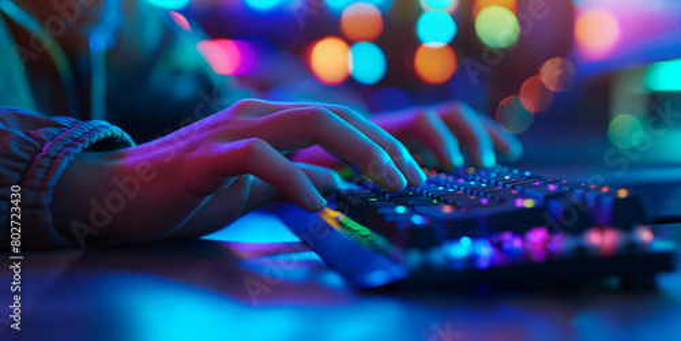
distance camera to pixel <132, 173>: 25.4 inches
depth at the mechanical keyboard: 19.9 inches
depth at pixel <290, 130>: 25.0 inches
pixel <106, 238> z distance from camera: 25.3 inches
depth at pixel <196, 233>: 26.6 inches
